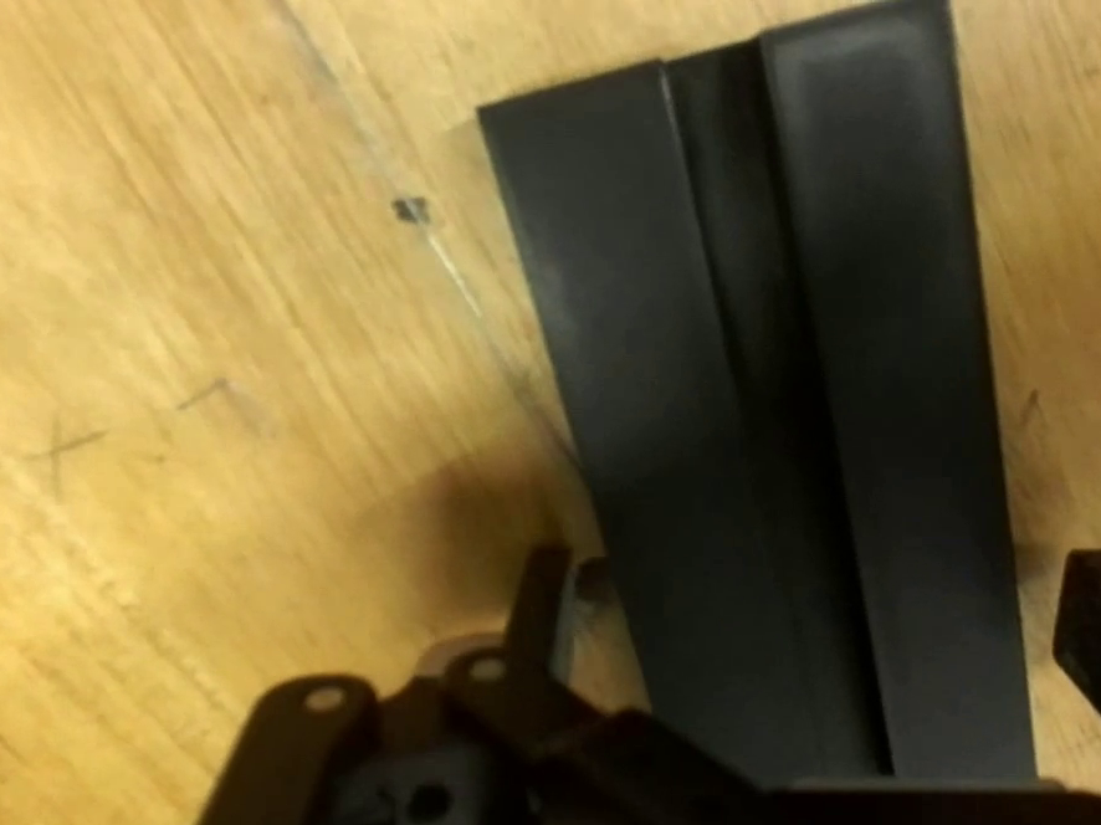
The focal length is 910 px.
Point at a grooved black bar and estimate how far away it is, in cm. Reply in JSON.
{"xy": [861, 66], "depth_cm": 11.9}
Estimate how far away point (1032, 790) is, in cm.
9.6
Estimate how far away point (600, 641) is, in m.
0.164
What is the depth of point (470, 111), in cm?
13.0
